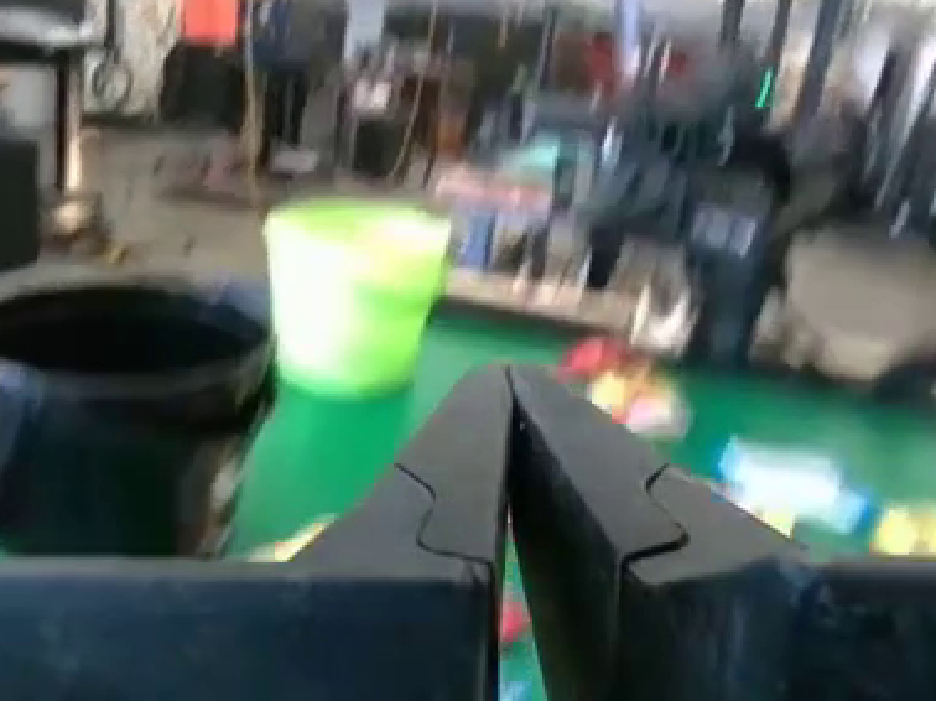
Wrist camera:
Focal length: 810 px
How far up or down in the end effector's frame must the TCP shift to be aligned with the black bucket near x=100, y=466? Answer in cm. It's 13.8 cm down in the gripper's frame.
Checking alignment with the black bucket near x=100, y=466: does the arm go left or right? Should be left.
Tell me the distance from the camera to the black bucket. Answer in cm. Somewhere near 33.1 cm.
